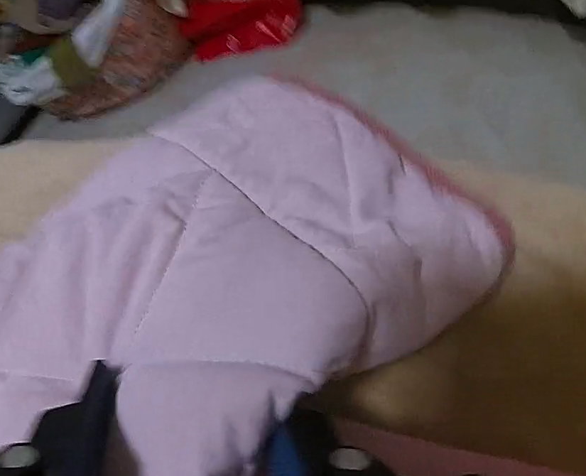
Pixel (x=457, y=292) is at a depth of 12.5 cm.
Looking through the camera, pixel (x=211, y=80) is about 108.8 cm away.
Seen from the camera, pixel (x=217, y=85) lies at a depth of 107.0 cm.
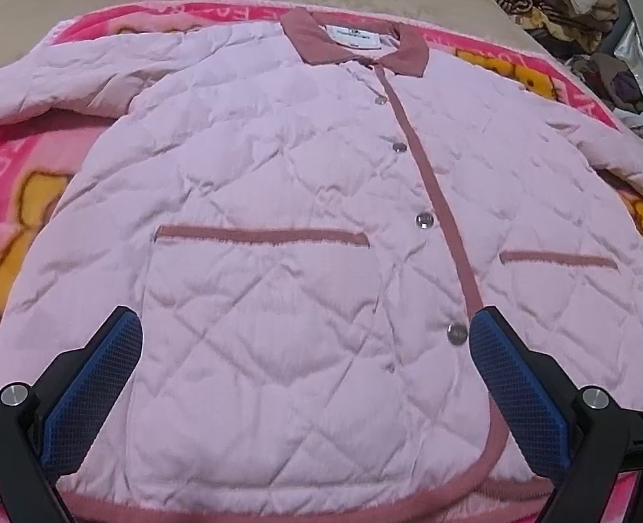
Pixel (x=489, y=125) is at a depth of 43.8 cm.
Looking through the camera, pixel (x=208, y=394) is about 19.5 cm away.
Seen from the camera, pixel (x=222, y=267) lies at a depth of 24.3 cm.
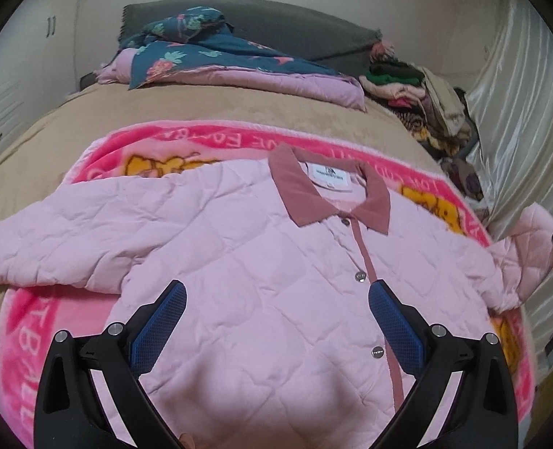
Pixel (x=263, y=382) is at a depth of 15.6 cm.
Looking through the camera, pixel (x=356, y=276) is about 26.3 cm away.
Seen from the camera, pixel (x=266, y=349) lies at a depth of 17.9 cm.
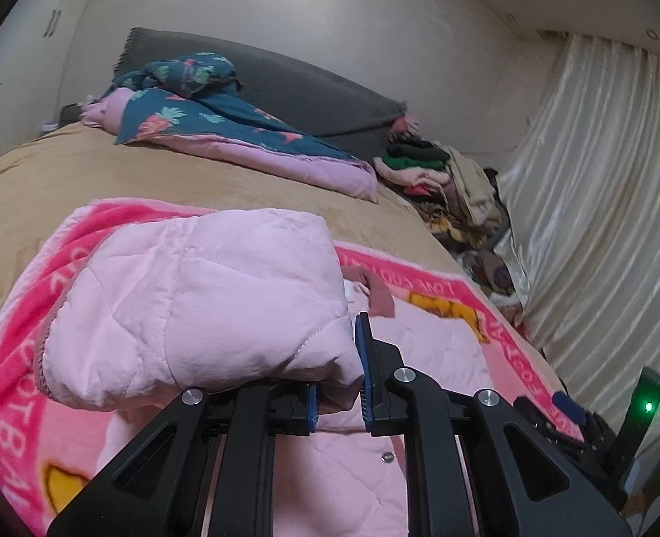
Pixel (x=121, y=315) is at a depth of 7.8 cm.
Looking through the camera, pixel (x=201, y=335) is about 7.4 cm away.
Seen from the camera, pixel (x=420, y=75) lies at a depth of 178.8 cm.
